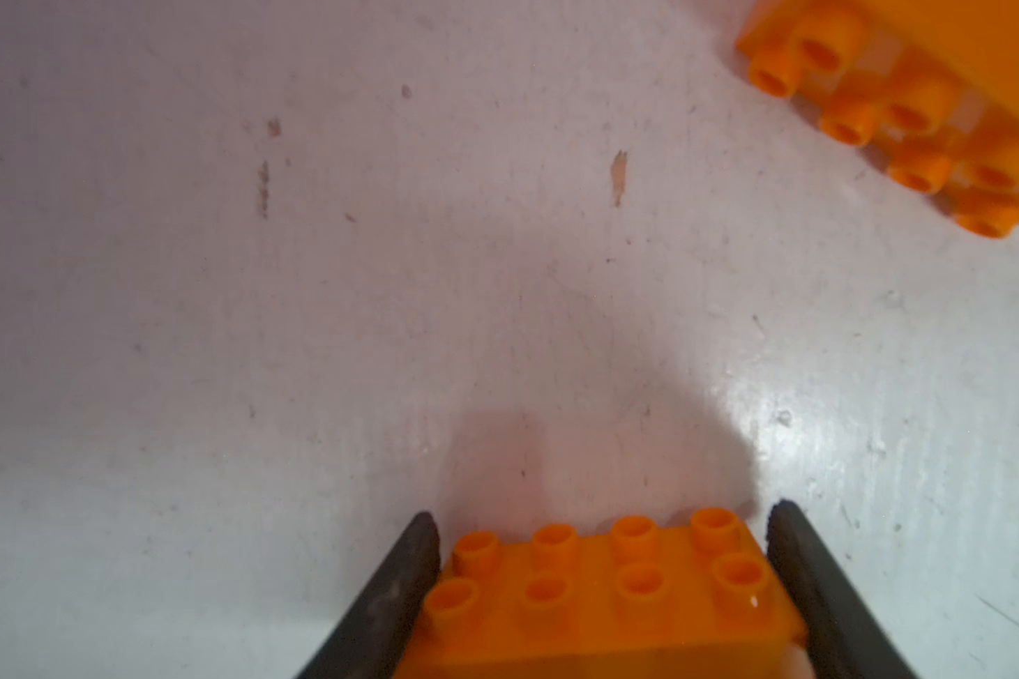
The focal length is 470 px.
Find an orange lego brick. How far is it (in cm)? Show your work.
Location: (641, 613)
Opposite edges: (423, 605), (793, 605)
Size in pixels = 793 − 423 = 370 px
True size ≈ 5.7 cm
Distance from the camera = focal length × true size / size in pixels = 470 × 5.7 / 370 = 7.2 cm
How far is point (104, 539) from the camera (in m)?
0.100
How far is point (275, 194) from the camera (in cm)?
9.1
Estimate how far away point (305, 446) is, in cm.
9.9
